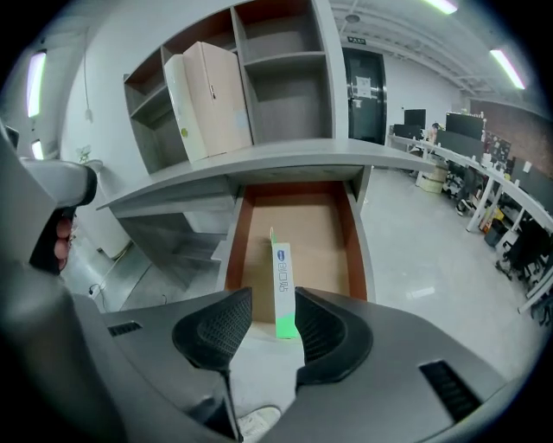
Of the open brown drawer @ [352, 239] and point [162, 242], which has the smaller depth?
open brown drawer @ [352, 239]
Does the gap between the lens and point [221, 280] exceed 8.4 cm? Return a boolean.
true
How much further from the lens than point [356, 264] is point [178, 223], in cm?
58.2
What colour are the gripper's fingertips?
Black
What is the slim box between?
The two gripper fingers
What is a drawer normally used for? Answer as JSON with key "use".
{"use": "storing things"}
